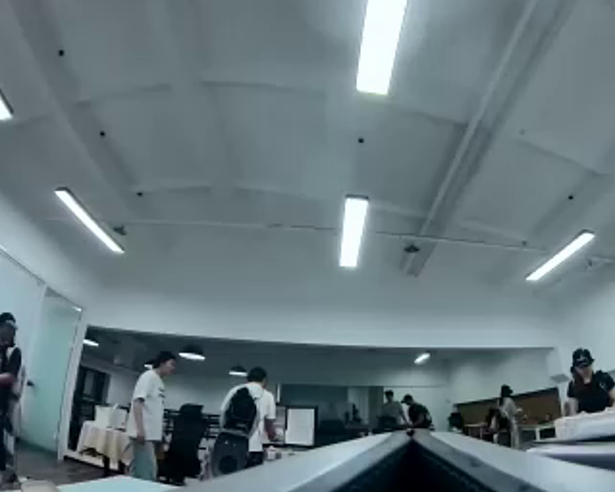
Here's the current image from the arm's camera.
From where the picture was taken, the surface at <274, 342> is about 4.3 m away.
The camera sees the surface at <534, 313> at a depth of 4.1 m.
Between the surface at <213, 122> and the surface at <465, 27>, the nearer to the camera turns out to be the surface at <465, 27>.
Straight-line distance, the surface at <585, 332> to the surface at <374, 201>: 4.2 m.
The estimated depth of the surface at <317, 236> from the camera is 4.6 m.
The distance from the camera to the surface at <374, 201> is 3.7 m.
